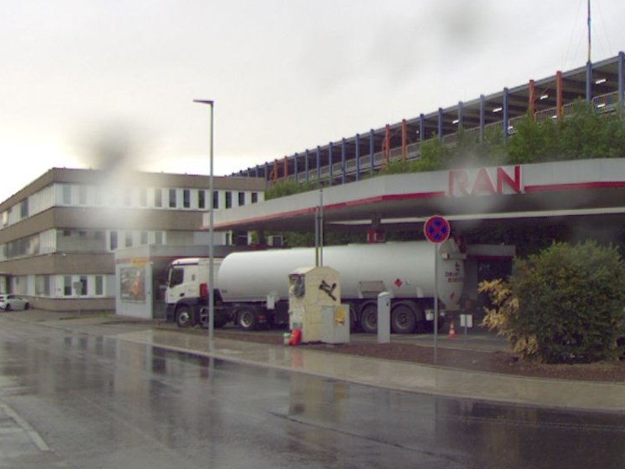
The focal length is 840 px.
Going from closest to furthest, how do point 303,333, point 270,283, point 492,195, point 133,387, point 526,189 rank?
point 133,387 → point 303,333 → point 526,189 → point 492,195 → point 270,283

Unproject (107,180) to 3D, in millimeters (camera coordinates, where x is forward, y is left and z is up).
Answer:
(68286, 16530, 4079)

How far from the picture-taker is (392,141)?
78.9m

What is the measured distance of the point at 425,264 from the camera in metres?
29.5

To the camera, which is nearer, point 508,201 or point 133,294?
point 508,201

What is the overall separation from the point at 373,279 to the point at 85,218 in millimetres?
41738

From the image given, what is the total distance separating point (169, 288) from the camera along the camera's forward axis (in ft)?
123

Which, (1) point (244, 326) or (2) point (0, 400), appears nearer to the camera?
(2) point (0, 400)

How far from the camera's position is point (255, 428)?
393 inches

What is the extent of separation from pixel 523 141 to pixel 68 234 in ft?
121

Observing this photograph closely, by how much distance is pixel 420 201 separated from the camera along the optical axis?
3080 centimetres

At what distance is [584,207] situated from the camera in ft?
118

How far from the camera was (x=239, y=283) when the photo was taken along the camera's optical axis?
114 ft

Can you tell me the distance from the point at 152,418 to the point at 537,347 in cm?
910

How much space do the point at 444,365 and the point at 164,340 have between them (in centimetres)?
1354

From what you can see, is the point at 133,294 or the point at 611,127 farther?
the point at 133,294

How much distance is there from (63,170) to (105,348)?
1396 centimetres

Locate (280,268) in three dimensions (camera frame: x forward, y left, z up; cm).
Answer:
(3356, 126, -132)

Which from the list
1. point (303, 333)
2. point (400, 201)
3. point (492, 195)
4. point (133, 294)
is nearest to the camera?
point (303, 333)

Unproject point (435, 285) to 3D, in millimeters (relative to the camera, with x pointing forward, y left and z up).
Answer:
(29544, -4371, -1743)

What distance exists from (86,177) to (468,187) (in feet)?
151

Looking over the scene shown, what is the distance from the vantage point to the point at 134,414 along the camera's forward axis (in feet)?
36.6

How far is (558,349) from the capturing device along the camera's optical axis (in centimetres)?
1676
